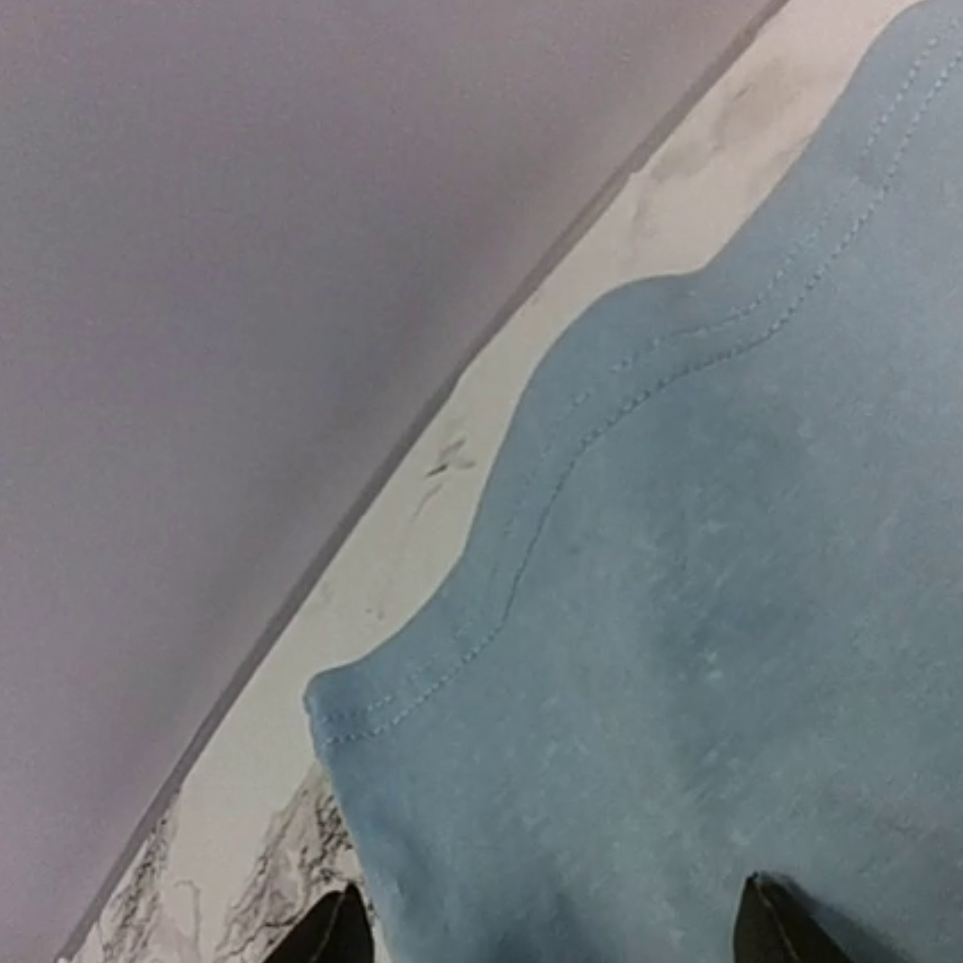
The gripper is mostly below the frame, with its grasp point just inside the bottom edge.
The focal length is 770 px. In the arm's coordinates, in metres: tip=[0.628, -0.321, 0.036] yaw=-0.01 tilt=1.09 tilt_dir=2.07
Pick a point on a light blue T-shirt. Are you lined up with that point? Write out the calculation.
Light blue T-shirt: pixel (852, 589)
Where the gripper would land if lowered straight down: (638, 921)
Offset right in the picture ~ 0.040 m
Offset up in the picture ~ 0.043 m
Picture right, in the arm's axes = (cos(yaw), sin(yaw)) = (cos(-0.01), sin(-0.01)) = (1.000, -0.010)
Picture up, in the arm's axes = (-sin(yaw), cos(yaw)) = (0.010, 1.000)
Move = offset right * picture right + offset up * picture up = 0.040 * (1.000, -0.010) + 0.043 * (0.010, 1.000) = (0.040, 0.043) m
Target = tip + move = (0.628, -0.321) + (0.040, 0.043) = (0.668, -0.278) m
Length of the move = sqrt(0.040**2 + 0.043**2) = 0.059 m
Lined up (within 0.02 m)? 0.059 >= 0.02, so no
